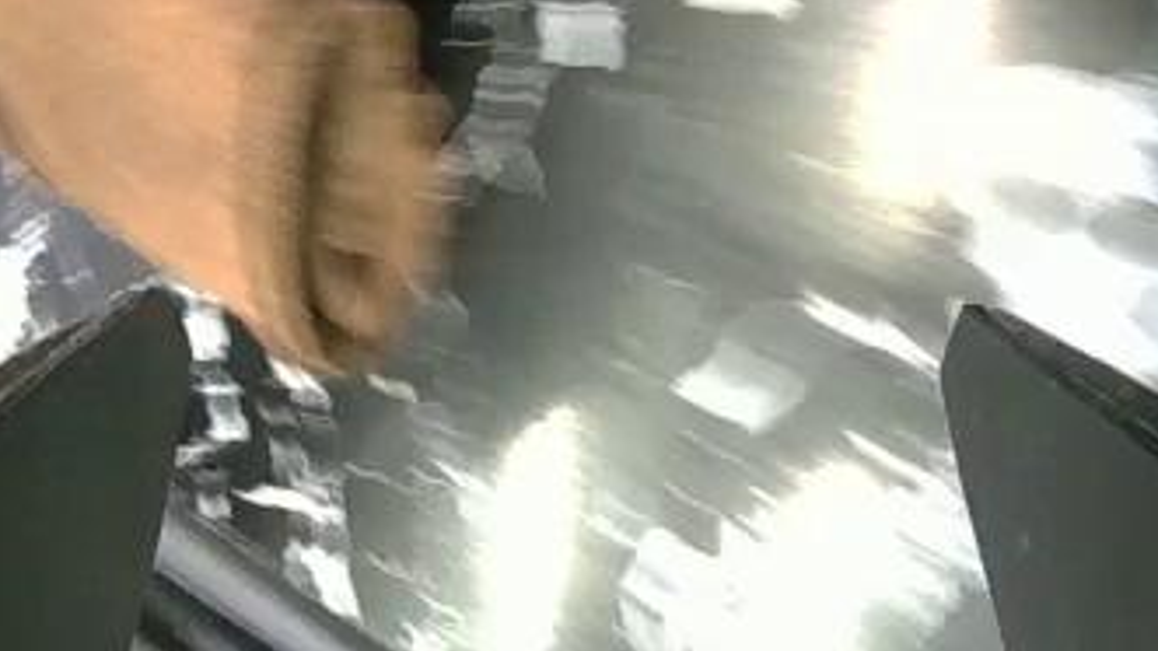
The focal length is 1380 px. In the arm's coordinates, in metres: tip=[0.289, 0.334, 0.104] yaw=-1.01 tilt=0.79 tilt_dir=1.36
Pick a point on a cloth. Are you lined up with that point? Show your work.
Cloth: at (190, 64)
Spot straight below the gripper: (876, 136)
Gap right in the image ≈ -0.119 m
Gap up in the image ≈ 0.002 m
Image right, in the arm's axes = (cos(yaw), sin(yaw)) = (cos(-1.01), sin(-1.01)) = (0.532, -0.847)
Image up, in the arm's axes = (-sin(yaw), cos(yaw)) = (0.847, 0.532)
Move = gap right × image right + gap up × image up = -0.119 × (0.532, -0.847) + 0.002 × (0.847, 0.532) = (-0.062, 0.102) m
New position = tip + move = (0.289, 0.334) + (-0.062, 0.102) = (0.227, 0.436) m
Distance to move = √((-0.062)² + 0.102²) = 0.119 m
Lined up (within 0.02 m)? 0.119 ≥ 0.02, so no
